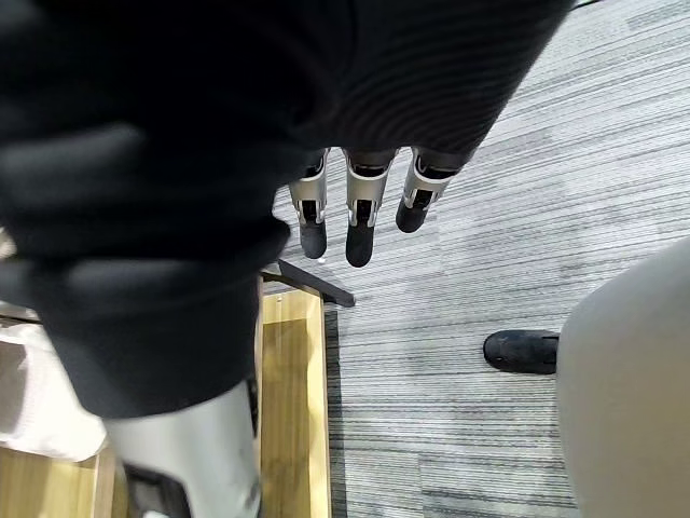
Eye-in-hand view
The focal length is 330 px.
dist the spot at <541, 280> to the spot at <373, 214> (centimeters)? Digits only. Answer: 49.9
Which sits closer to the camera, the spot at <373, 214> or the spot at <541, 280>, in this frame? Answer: spot at <373, 214>
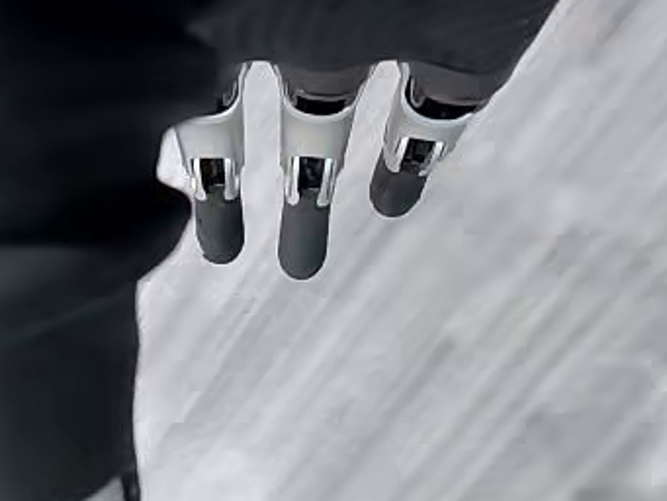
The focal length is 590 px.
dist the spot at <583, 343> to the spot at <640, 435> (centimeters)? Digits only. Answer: 9.0
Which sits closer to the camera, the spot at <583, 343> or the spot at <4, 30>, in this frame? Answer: spot at <4, 30>
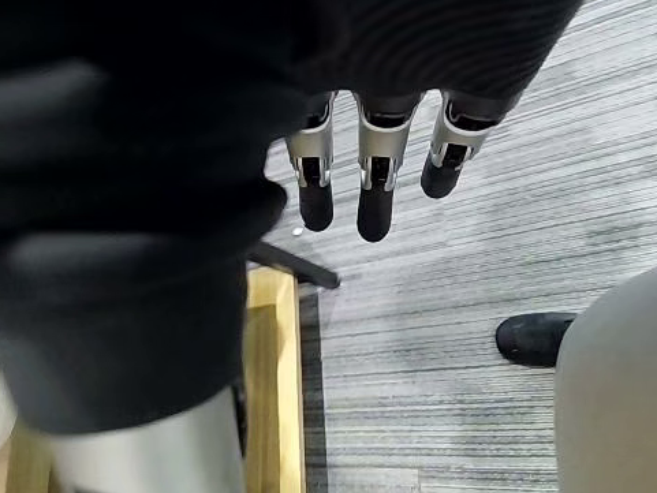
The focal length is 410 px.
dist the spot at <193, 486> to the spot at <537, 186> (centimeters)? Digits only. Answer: 60.5
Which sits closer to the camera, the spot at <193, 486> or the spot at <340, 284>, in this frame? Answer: spot at <193, 486>
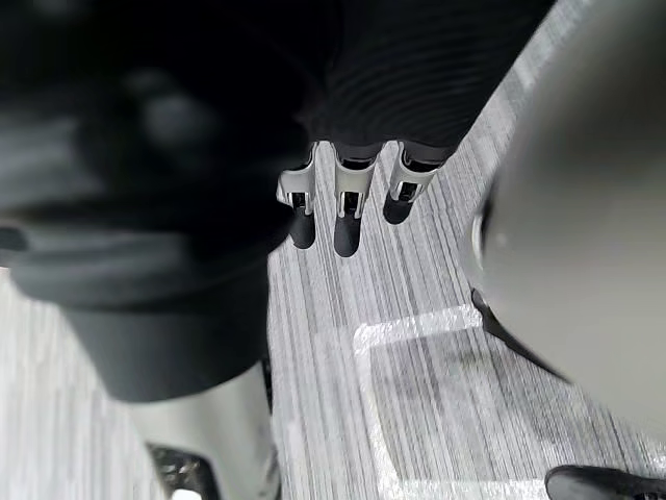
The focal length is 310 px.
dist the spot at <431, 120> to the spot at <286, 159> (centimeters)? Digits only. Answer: 4.2
